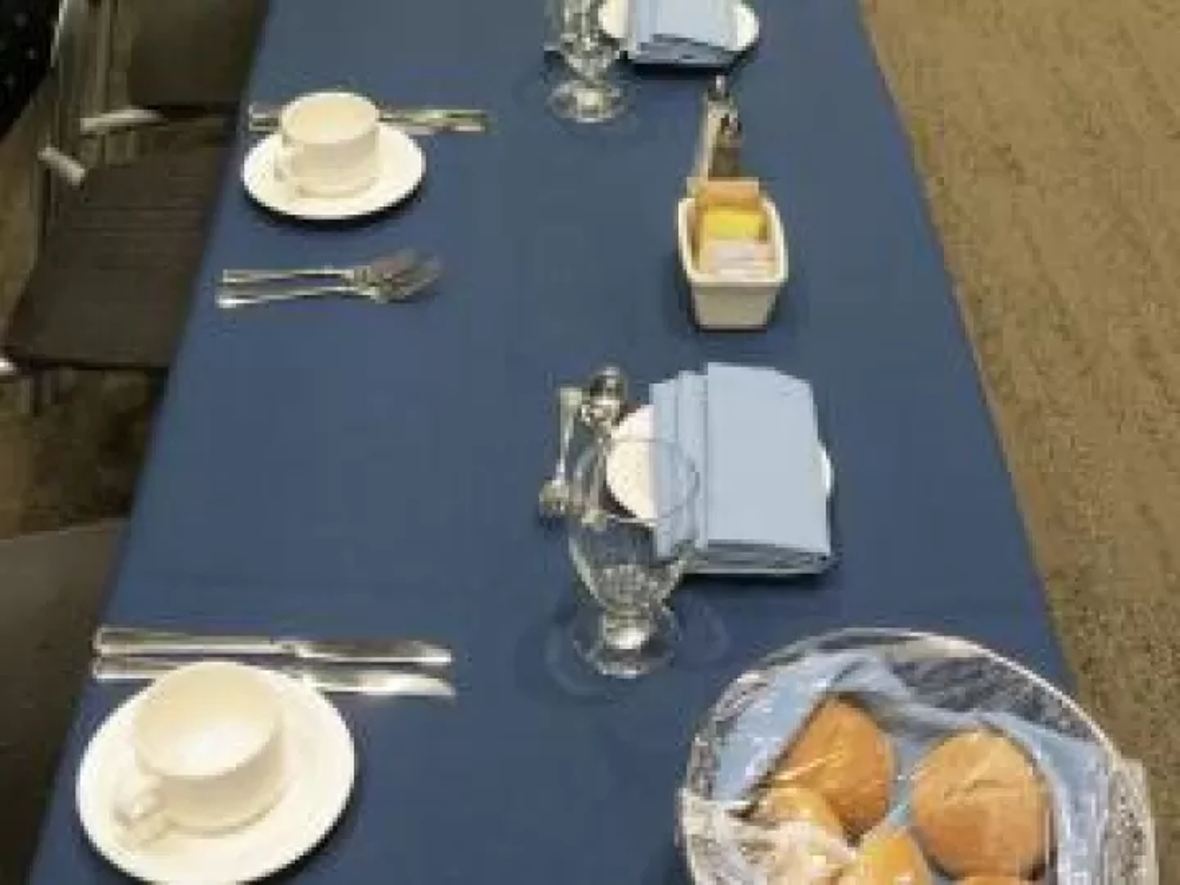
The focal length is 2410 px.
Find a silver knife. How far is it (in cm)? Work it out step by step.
Pixel: (294, 671)
Edges: (94, 664), (454, 690)
Span in the image = sqrt((454 - 94)^2 + (690 - 664)^2) = 361 px
Physical span ≈ 22.5 cm
Distance from the camera = focal length * physical span / span in the image = 2410 * 22.5 / 361 = 150.2 cm
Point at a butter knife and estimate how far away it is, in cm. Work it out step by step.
Pixel: (271, 646)
Edges: (94, 639), (451, 656)
Span in the image = sqrt((451 - 94)^2 + (656 - 639)^2) = 357 px
Physical span ≈ 22.5 cm
Distance from the camera = focal length * physical span / span in the image = 2410 * 22.5 / 357 = 151.9 cm
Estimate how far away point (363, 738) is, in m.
1.468
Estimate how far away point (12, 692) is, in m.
1.774
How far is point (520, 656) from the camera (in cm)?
152.3
